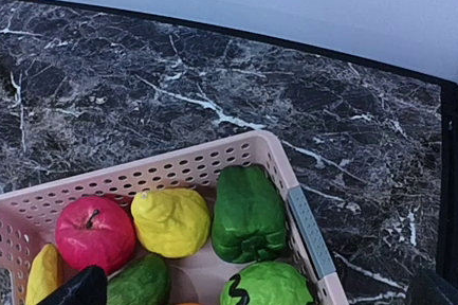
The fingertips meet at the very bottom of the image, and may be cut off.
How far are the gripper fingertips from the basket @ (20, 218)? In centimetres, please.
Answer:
32.5 cm.
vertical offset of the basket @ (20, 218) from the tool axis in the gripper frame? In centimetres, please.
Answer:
Down: 14.4 cm.
